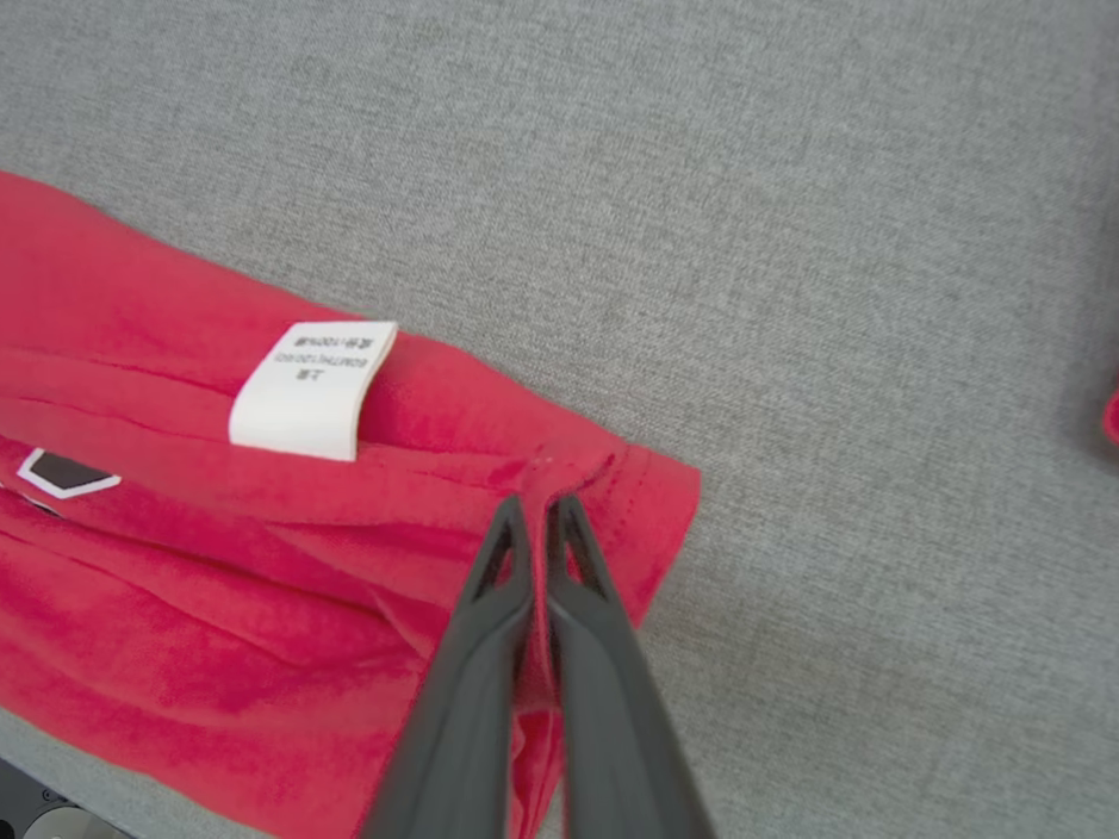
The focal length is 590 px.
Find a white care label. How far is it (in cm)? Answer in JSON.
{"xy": [311, 387], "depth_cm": 12.1}
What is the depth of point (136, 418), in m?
0.141
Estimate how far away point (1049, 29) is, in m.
0.135
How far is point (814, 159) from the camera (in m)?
0.137
